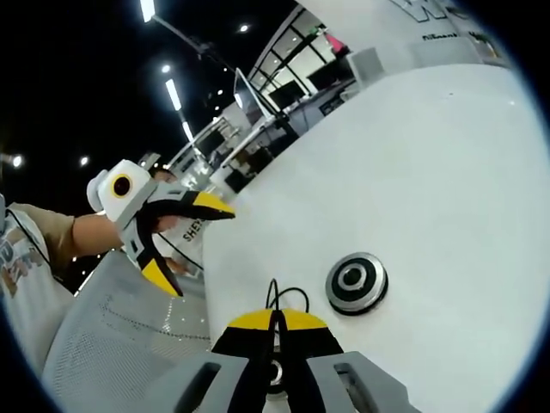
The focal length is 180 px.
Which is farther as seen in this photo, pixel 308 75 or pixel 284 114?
pixel 308 75

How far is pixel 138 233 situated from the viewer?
0.536 ft

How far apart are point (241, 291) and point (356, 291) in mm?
142

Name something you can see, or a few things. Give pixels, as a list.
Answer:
- ring (369, 298)

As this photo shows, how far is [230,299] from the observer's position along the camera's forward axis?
20.1 centimetres

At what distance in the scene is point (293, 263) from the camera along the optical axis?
7.09 inches

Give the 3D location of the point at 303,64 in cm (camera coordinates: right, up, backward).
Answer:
(47.4, 273.7, -236.5)

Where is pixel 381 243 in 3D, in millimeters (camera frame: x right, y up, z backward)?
(84, -20, -129)

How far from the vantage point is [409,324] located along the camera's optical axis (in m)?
0.07

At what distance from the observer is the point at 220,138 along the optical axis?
2.99 m

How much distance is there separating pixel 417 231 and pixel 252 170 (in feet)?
10.65

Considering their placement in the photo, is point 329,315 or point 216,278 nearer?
point 329,315

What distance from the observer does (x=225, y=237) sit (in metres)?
0.35

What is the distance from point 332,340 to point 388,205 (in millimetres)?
134

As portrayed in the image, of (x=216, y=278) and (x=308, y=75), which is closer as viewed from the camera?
(x=216, y=278)

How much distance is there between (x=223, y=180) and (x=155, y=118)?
72.73 inches

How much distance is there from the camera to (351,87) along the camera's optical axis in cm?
129.6

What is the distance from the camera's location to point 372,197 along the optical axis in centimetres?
17.0
